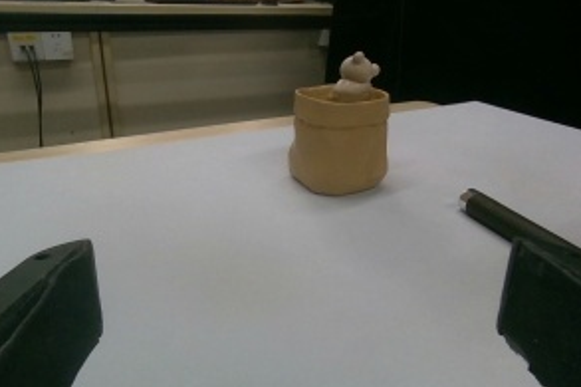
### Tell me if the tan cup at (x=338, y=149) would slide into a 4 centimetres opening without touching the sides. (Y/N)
N

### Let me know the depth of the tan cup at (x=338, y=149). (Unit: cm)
33.2 centimetres

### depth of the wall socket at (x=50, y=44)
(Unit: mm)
1282 millimetres

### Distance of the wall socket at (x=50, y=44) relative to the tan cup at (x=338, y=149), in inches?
49.8 inches

